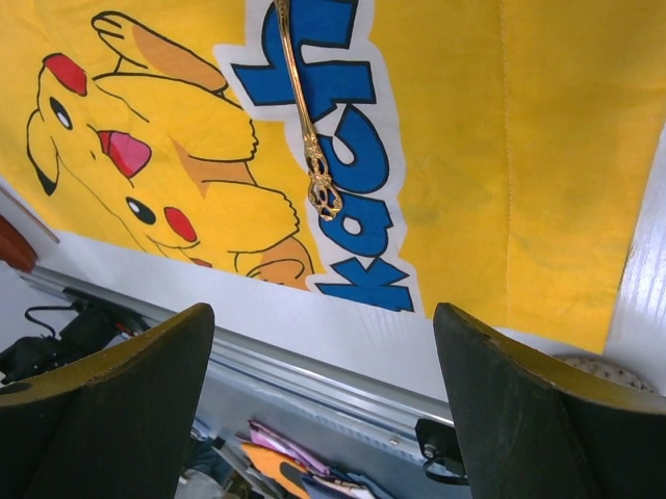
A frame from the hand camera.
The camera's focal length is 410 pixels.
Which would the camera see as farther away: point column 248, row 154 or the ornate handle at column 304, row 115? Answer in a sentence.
Of the two, point column 248, row 154 and the ornate handle at column 304, row 115, the farther is point column 248, row 154.

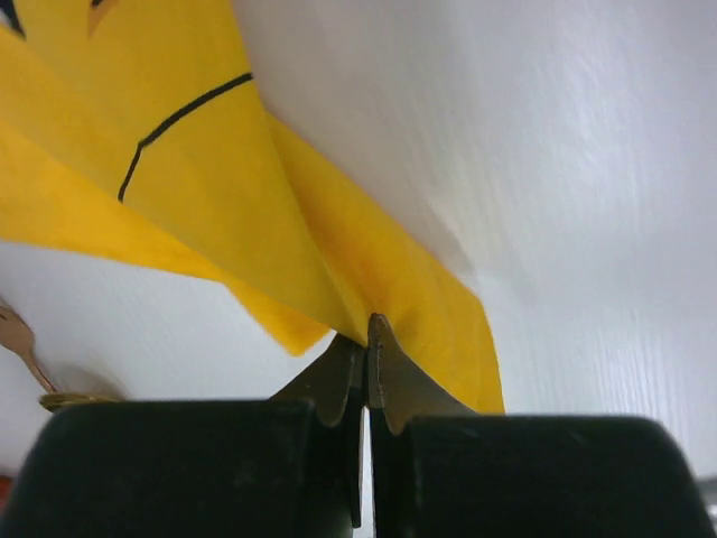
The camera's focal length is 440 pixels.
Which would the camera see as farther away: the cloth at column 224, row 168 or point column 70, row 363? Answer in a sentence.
Of the two, the cloth at column 224, row 168 and point column 70, row 363, the farther is point column 70, row 363.

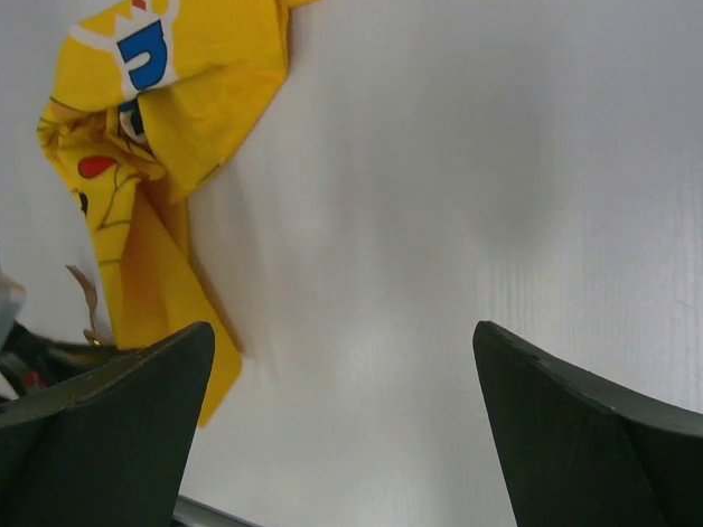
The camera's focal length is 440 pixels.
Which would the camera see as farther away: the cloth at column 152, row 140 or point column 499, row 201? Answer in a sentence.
Of the two, the cloth at column 152, row 140 and point column 499, row 201, the farther is the cloth at column 152, row 140.

